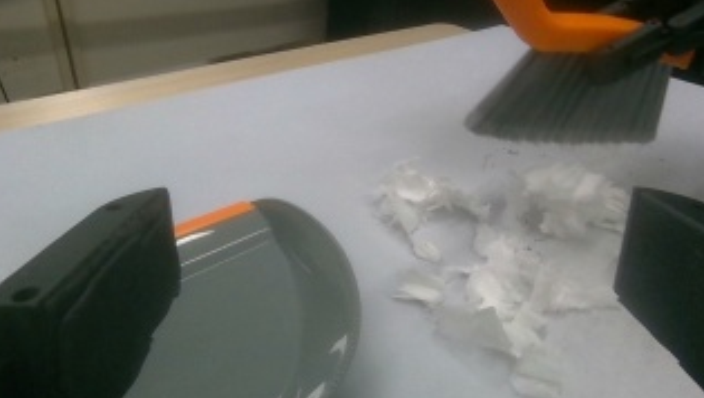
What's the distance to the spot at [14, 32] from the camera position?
1186mm.
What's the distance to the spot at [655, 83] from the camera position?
290mm.
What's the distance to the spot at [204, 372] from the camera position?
196mm.
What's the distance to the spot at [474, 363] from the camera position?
214mm.
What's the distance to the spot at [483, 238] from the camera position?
284mm.
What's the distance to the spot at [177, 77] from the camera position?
485mm.
